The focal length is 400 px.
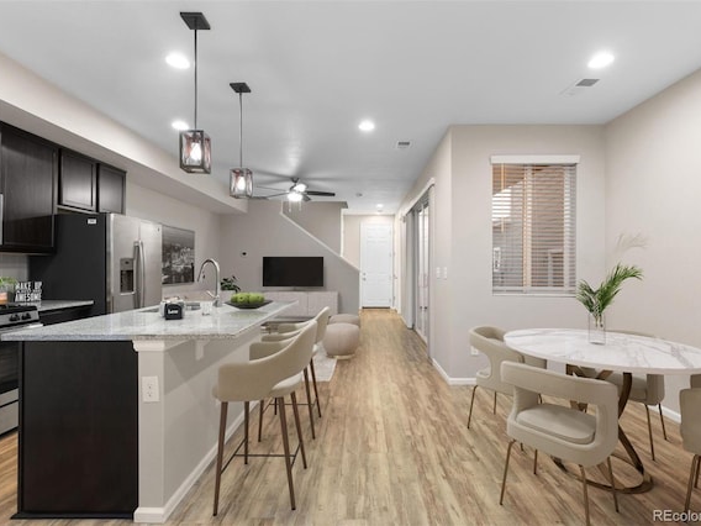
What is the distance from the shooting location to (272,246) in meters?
8.40

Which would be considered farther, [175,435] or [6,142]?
[6,142]

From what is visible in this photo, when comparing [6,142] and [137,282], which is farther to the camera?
[137,282]

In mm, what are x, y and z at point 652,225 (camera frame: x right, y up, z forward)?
(2686, 337, 3639)

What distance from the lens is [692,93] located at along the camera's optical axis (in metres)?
3.22

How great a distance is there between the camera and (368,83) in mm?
3262

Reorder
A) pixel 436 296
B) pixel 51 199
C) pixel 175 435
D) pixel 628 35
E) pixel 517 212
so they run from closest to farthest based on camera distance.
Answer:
pixel 175 435, pixel 628 35, pixel 51 199, pixel 517 212, pixel 436 296

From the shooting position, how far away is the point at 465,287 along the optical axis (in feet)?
14.0

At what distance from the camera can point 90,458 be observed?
196 cm

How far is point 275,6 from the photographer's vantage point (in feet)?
7.51

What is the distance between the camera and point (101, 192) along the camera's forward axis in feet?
13.8

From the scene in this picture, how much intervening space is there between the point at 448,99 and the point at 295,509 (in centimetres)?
336

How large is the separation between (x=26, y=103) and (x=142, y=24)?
4.09 feet

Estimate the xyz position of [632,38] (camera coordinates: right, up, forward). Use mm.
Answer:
(1857, 1479, 2688)

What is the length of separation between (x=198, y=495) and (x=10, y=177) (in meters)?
2.87

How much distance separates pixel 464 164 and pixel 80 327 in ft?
12.2

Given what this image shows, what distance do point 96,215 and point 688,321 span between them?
202 inches

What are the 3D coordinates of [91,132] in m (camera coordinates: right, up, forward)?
(-2.38, 1.20, 3.59)

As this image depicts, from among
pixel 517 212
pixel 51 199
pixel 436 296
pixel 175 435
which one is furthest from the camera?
pixel 436 296

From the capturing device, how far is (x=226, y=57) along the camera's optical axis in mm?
2832

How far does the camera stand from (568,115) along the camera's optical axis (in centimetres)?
402

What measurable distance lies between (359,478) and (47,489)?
5.43 ft

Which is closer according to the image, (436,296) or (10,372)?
(10,372)
